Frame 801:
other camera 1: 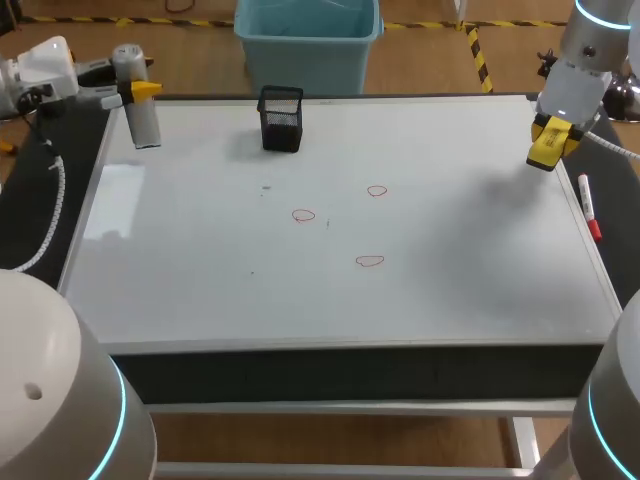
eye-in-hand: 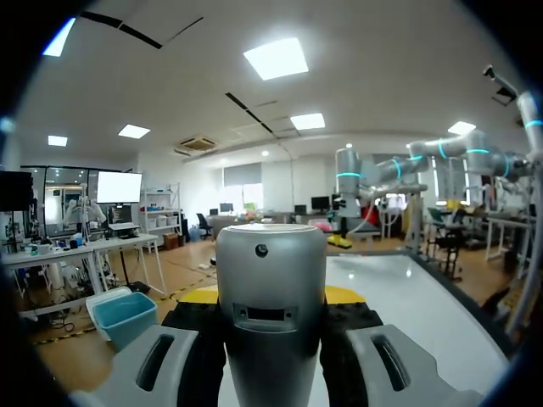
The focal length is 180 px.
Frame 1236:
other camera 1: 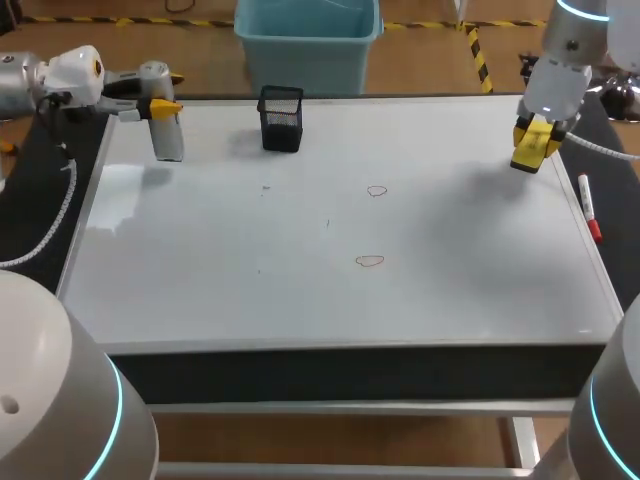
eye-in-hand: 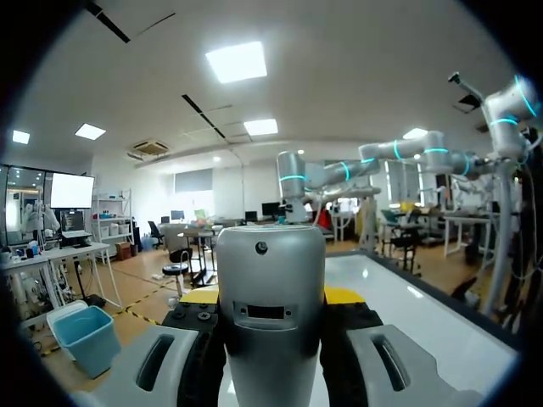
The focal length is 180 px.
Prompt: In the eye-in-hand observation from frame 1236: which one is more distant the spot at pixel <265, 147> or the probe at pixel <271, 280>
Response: Probably the spot at pixel <265, 147>.

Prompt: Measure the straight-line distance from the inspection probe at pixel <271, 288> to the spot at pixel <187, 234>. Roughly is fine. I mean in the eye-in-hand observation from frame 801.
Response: My estimate is 5.4 m.

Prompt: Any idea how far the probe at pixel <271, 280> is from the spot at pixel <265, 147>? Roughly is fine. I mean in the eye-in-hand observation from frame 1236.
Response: Somewhere around 4.4 m.

